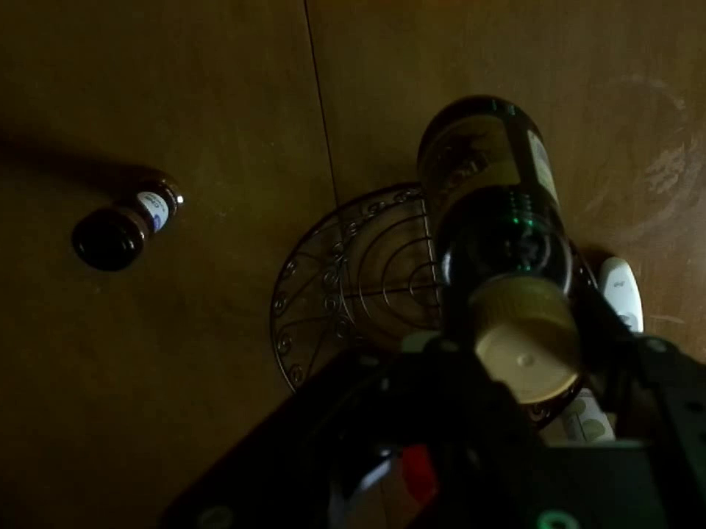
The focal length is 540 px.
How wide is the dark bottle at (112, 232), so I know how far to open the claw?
4.5cm.

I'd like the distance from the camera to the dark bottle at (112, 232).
43.7cm.

